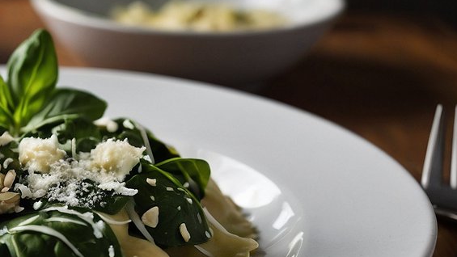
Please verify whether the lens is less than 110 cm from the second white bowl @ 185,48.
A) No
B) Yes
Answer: B
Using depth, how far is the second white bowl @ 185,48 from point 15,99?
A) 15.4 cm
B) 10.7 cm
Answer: A
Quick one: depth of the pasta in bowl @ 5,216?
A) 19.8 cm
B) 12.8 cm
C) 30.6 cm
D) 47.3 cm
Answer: D
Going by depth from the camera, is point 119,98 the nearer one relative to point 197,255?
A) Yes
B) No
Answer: B
